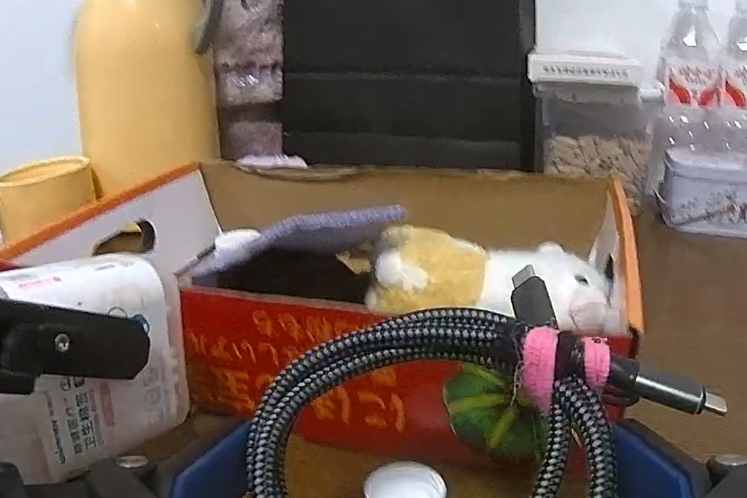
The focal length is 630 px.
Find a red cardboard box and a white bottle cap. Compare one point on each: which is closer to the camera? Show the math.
Red cardboard box: pixel (236, 335), depth ~ 25.0 cm
White bottle cap: pixel (405, 496), depth ~ 22.3 cm
Compare the depths: 22.3 < 25.0
Closer to the camera: white bottle cap
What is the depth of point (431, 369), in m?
0.23
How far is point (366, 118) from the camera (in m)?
0.62
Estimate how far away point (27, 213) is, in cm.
44.5
